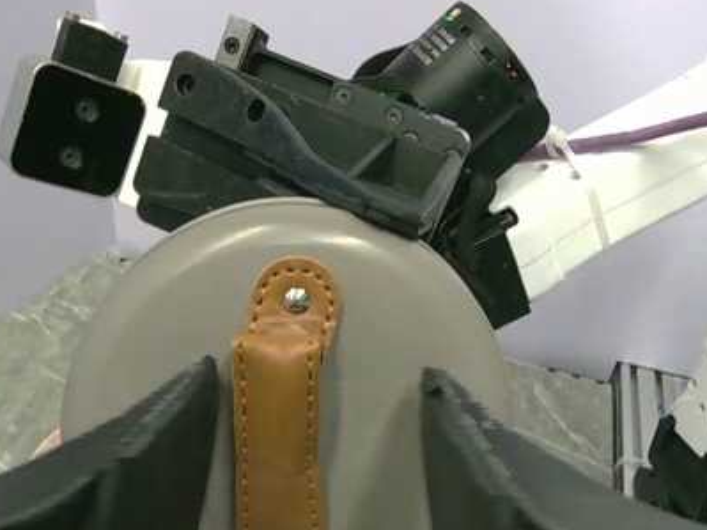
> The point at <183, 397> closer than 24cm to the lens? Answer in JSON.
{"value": true}
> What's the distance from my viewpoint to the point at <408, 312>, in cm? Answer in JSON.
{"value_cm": 15.2}
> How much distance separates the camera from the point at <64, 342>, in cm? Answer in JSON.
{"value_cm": 78.4}
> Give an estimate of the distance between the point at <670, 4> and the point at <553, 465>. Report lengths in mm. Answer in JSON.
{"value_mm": 711}
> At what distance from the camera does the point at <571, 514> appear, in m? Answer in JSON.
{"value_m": 0.072}
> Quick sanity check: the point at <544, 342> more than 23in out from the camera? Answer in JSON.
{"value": true}
